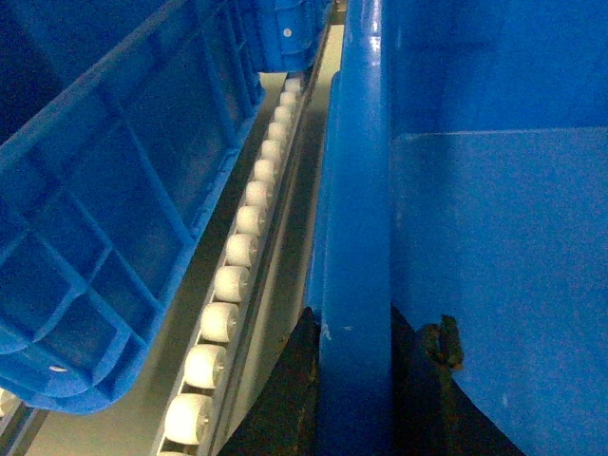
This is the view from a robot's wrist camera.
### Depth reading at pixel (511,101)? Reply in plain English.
It's 26.8 centimeters away.

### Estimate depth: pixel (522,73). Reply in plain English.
25.0 centimeters or so.

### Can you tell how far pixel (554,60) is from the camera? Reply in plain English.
Depth: 24.0 centimeters.

